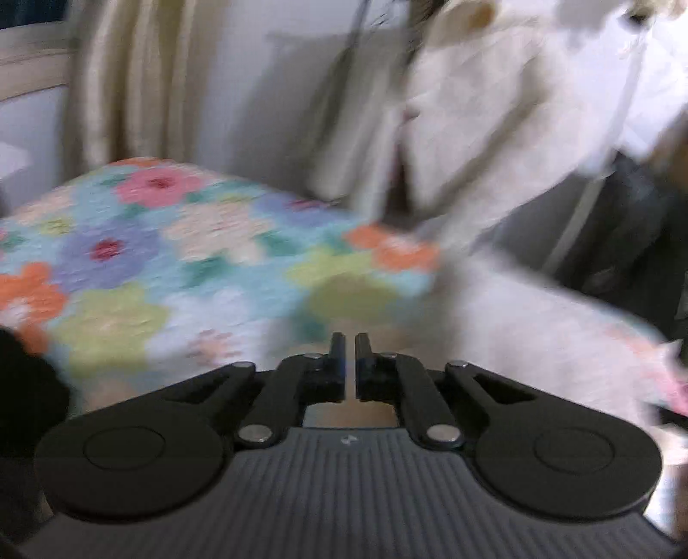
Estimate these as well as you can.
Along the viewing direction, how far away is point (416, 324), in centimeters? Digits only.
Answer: 37.7
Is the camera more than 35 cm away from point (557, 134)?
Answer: Yes
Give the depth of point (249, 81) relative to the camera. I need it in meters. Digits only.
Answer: 1.008
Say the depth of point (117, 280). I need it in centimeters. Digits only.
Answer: 29.3
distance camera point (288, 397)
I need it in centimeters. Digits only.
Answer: 7.7
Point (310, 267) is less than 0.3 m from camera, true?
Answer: No
